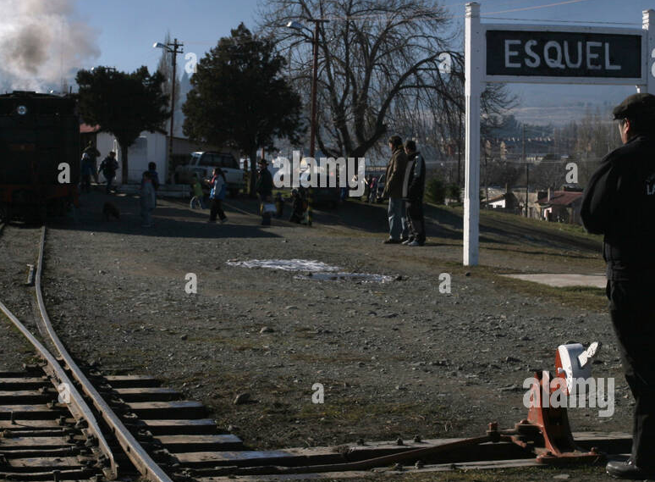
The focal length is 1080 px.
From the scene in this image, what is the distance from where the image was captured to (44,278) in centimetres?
1571

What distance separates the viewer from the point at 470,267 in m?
18.1

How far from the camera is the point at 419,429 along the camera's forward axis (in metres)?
6.99

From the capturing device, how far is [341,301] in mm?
13690

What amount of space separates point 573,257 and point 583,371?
16.3 metres

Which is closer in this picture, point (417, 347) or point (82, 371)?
point (82, 371)

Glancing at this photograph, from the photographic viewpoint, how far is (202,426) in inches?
276

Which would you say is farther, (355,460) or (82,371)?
(82,371)

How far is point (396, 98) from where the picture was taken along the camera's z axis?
47.9 metres

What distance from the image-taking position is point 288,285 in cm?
1549

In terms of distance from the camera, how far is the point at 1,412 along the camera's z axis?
24.1 feet

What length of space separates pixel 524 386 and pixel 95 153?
38753 mm

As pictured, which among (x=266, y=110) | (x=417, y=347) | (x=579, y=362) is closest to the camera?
(x=579, y=362)

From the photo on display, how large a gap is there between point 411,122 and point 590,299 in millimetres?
33828

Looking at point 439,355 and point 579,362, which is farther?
point 439,355

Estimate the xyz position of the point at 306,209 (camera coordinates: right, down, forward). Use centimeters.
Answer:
(-64, -96, 3311)

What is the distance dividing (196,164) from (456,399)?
43239 mm

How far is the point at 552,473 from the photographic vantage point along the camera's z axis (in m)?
5.88

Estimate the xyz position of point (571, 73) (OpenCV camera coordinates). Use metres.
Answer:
(3.77, -2.59, 16.67)

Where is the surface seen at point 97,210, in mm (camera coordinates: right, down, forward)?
(-7118, -945, 33401)

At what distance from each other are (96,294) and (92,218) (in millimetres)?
16248

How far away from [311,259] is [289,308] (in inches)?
263

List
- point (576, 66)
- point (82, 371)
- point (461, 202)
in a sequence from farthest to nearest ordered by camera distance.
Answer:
1. point (461, 202)
2. point (576, 66)
3. point (82, 371)
